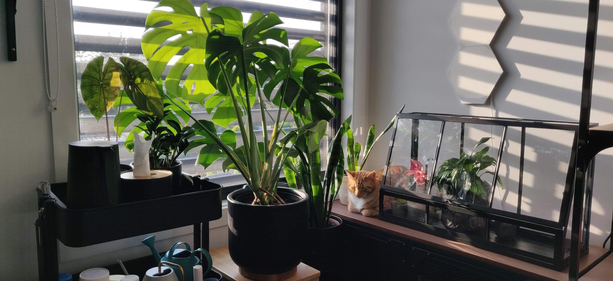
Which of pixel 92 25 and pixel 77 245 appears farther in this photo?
pixel 92 25

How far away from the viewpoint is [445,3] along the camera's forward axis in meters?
2.01

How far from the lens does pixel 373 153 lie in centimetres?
240

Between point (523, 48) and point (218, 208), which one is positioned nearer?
point (218, 208)

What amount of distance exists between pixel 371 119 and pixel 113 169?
1.64 m

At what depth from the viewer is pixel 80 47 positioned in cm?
151

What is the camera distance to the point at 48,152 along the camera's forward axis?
140cm

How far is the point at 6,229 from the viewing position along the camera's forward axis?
4.35 ft

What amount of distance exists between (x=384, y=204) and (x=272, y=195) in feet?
2.13

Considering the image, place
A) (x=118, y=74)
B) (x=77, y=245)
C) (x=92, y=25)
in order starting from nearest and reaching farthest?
(x=77, y=245) < (x=118, y=74) < (x=92, y=25)

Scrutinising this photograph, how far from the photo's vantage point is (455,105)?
1.99 meters

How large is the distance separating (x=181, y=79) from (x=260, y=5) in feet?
1.87

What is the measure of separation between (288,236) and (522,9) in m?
1.39

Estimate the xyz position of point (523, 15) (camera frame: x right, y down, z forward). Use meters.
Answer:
(0.94, -0.54, 1.73)

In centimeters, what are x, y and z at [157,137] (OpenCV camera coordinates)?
(-51, -1, 135)

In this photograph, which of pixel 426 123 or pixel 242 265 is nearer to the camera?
pixel 242 265

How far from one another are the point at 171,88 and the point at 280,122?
751mm

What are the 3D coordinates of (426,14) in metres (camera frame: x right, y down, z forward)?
(0.63, -0.66, 2.08)

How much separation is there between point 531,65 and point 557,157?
49cm

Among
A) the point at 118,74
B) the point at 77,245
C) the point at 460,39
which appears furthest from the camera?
the point at 460,39

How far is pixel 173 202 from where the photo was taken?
1210mm

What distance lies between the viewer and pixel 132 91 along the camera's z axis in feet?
3.99

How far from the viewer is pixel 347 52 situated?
2.37 metres
